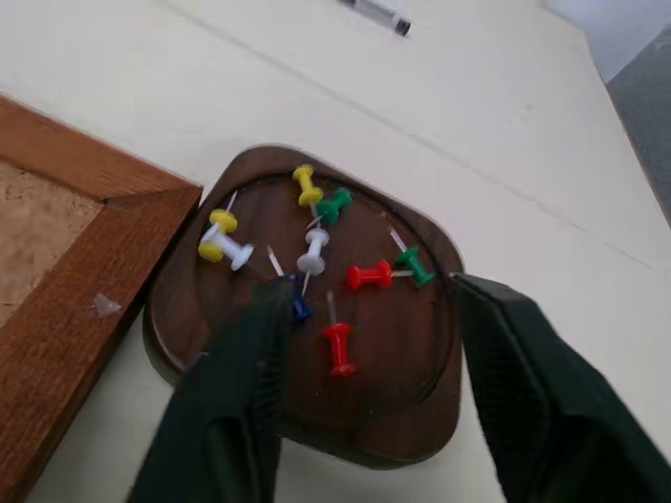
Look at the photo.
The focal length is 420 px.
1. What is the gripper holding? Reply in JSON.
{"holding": null}
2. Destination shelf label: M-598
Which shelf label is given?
M-598
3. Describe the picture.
Two dark gripper fingers reach over a rounded brown piece with colorful push pins on it, set on a white table beside a wood-framed board.
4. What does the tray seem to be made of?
Dark brown wood
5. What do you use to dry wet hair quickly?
A hair dryer
6. what is distance between point 384,461 and the dark brown tray located at 179,315
70 millimetres
